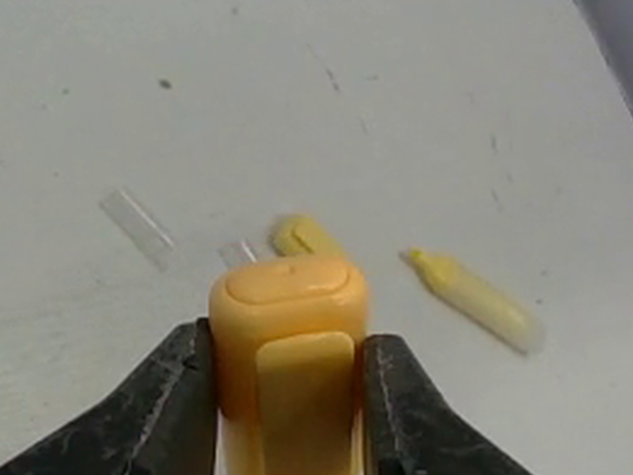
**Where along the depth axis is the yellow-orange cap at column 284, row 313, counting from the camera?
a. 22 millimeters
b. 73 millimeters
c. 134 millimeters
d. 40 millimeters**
c. 134 millimeters

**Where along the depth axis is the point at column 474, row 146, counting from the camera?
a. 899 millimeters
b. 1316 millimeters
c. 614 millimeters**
c. 614 millimeters

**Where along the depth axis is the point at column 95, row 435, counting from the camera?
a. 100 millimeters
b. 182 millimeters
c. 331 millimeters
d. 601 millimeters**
a. 100 millimeters

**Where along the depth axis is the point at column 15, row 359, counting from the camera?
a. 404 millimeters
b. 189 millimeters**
a. 404 millimeters

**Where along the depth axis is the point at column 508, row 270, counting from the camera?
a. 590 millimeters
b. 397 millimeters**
a. 590 millimeters

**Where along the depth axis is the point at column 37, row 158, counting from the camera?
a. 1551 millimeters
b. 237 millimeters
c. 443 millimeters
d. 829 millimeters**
c. 443 millimeters

